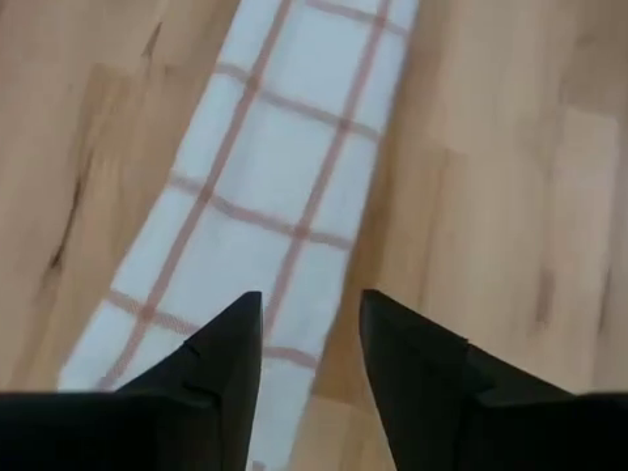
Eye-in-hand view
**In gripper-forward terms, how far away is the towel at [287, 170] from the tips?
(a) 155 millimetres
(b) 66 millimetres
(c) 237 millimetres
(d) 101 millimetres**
(a)

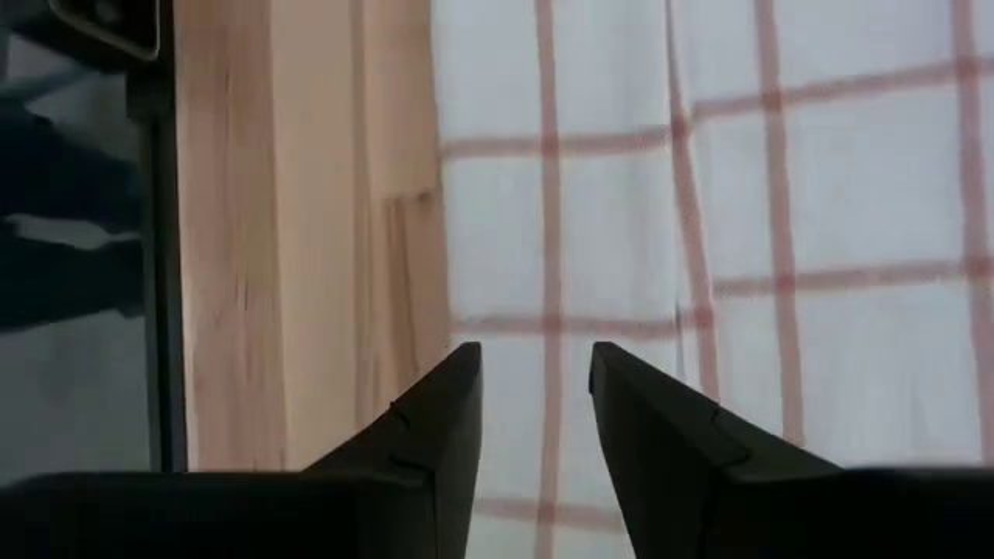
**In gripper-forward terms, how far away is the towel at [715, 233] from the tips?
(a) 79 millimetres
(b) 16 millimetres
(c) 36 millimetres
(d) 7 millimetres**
(a)

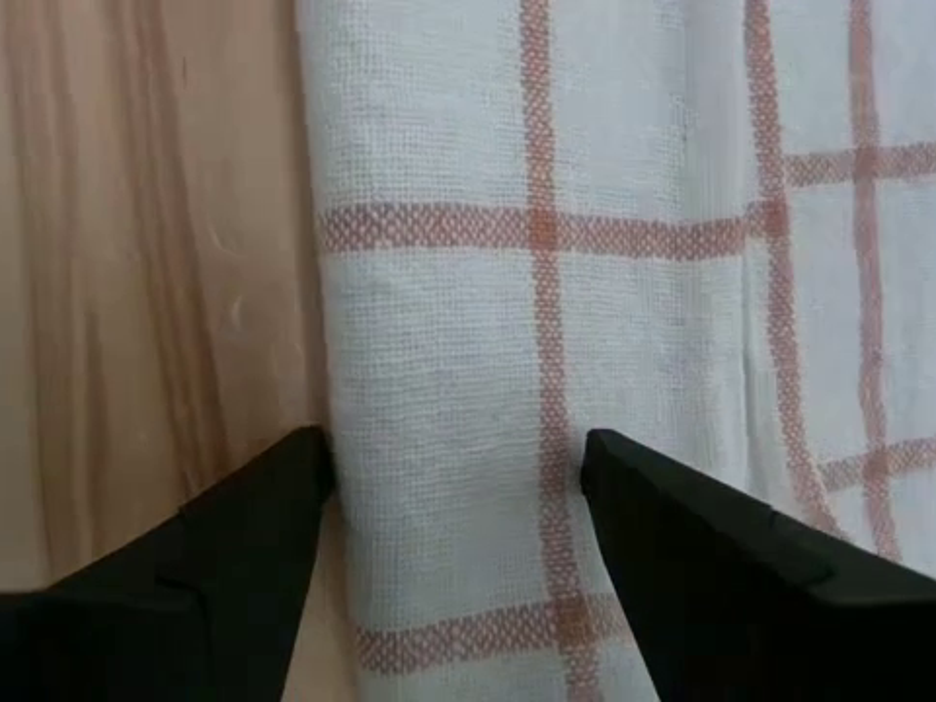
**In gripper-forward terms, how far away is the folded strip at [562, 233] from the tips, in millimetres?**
14 millimetres

